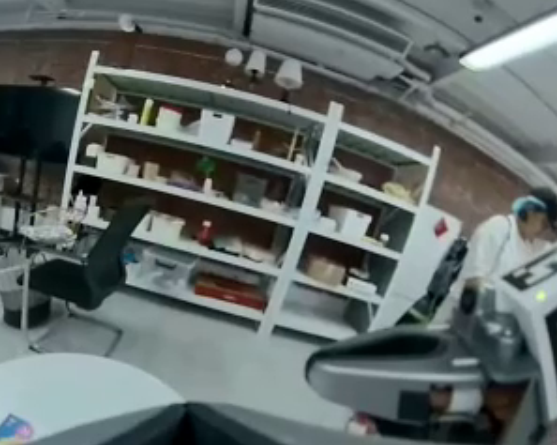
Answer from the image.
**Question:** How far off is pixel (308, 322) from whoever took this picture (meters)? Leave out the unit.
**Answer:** 2.595

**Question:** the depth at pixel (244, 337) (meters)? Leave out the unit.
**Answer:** 2.172

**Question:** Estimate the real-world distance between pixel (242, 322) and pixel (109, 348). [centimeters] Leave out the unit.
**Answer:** 129.4

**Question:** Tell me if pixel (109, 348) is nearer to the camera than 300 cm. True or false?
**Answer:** true

